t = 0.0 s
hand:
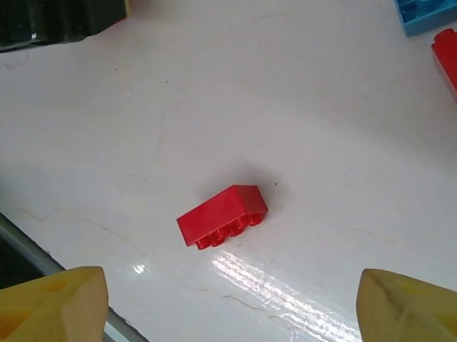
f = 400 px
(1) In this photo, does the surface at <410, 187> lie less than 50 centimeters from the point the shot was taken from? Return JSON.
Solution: {"answer": true}
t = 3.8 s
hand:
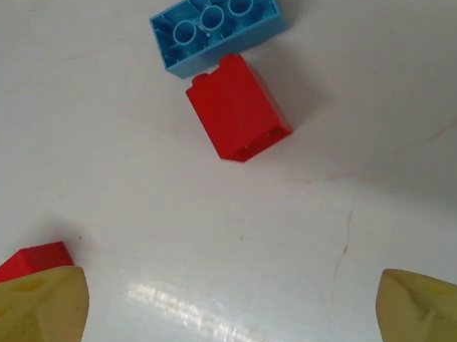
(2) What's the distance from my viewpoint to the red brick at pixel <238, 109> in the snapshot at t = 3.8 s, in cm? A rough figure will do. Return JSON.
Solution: {"answer_cm": 18}
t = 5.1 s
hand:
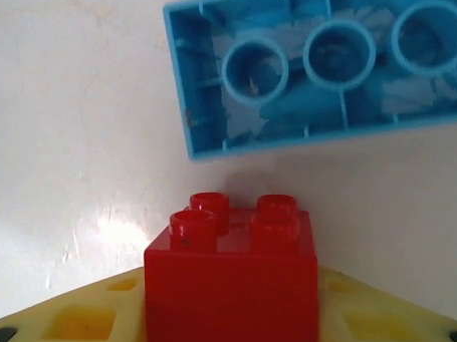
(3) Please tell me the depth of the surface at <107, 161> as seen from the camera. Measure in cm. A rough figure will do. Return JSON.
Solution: {"answer_cm": 11}
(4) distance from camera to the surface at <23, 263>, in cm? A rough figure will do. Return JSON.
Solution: {"answer_cm": 12}
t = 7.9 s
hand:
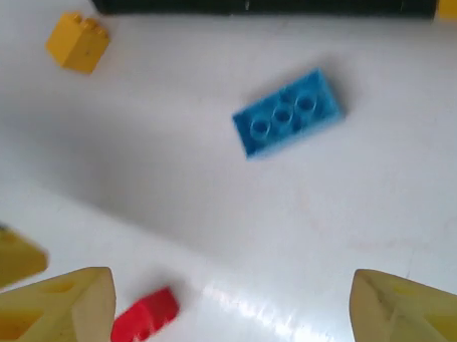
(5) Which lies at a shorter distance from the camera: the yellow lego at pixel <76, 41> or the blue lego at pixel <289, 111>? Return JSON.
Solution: {"answer": "blue lego"}
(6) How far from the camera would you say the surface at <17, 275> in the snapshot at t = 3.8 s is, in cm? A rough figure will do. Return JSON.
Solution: {"answer_cm": 22}
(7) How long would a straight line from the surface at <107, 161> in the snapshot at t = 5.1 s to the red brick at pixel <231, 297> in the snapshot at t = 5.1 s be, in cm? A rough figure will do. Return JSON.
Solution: {"answer_cm": 6}
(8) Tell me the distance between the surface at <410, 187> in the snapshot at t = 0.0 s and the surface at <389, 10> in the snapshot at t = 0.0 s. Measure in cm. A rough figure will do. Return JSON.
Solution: {"answer_cm": 10}
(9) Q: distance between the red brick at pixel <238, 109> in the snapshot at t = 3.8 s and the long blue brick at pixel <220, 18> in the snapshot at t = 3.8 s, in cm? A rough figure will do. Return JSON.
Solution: {"answer_cm": 5}
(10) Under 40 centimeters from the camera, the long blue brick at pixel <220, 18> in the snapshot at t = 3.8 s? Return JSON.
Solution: {"answer": true}
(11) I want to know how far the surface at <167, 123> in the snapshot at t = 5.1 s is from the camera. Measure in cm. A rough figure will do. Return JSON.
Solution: {"answer_cm": 10}
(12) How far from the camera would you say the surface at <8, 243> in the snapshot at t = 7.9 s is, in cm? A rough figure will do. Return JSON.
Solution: {"answer_cm": 26}
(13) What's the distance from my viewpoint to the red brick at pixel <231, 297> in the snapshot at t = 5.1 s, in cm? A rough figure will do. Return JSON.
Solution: {"answer_cm": 7}
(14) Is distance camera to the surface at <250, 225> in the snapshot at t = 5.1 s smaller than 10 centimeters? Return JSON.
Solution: {"answer": true}
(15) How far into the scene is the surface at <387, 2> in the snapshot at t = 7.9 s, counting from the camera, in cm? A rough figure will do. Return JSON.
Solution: {"answer_cm": 20}
